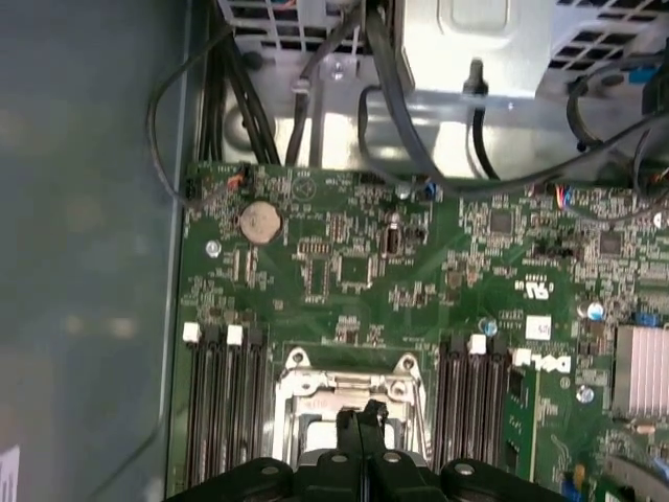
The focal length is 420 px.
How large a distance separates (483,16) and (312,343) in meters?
0.157

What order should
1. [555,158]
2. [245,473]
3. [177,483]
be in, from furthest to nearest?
[555,158] > [177,483] > [245,473]

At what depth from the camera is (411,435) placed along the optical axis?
0.208 meters

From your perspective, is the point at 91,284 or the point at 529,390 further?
the point at 529,390

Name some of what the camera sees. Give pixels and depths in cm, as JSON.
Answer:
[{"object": "motherboard", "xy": [355, 272], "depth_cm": 21.2}]

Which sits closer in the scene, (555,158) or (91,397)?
(91,397)

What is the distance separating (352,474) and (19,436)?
87 millimetres

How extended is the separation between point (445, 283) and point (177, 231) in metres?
0.139

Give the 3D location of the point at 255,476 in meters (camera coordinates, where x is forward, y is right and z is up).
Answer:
(0.098, -0.019, -0.052)

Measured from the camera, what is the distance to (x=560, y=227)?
214 millimetres

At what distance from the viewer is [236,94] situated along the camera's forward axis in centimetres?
22.2

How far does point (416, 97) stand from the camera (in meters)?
0.139

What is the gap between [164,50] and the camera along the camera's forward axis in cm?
18.0

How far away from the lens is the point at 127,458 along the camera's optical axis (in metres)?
0.170

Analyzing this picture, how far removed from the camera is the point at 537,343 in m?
0.213

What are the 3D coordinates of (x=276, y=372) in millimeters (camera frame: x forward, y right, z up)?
(210, -29, -59)

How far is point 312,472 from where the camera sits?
0.103 m

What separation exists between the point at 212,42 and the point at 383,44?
0.098 meters
